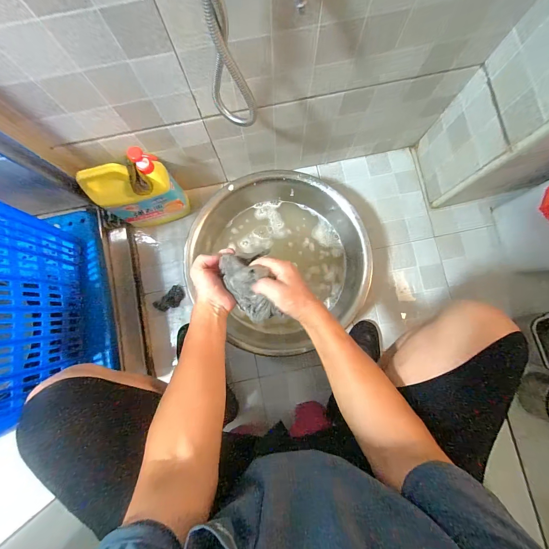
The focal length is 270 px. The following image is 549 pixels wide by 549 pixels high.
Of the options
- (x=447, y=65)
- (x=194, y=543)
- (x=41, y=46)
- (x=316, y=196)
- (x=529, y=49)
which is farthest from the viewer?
(x=316, y=196)

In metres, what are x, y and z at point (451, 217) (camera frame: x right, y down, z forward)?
(0.546, -0.176, 0.842)

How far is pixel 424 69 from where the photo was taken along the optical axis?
1.835 feet

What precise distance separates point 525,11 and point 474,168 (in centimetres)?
27.5

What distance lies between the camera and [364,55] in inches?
19.51

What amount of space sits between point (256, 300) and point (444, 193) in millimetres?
662

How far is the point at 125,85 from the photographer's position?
18.56 inches

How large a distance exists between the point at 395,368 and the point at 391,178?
637 mm

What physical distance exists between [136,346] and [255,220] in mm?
500

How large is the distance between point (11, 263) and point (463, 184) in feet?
3.288

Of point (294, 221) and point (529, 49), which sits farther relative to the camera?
point (294, 221)

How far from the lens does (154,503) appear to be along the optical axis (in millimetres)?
287

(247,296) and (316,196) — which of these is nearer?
(247,296)

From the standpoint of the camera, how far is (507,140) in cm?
55.7

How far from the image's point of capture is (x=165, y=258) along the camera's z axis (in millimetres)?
844

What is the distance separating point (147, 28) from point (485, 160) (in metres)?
0.702

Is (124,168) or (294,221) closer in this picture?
(124,168)

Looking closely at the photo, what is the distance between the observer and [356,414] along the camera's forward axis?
394 millimetres

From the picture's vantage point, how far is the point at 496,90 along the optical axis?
562 mm

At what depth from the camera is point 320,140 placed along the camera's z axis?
0.734 metres

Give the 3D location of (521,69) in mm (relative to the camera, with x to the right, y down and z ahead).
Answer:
(457, -378, 504)

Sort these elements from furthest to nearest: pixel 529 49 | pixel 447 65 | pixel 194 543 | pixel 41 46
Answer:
pixel 447 65 > pixel 529 49 > pixel 41 46 > pixel 194 543

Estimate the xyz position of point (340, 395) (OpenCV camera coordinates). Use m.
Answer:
(0.099, 0.183, 0.413)
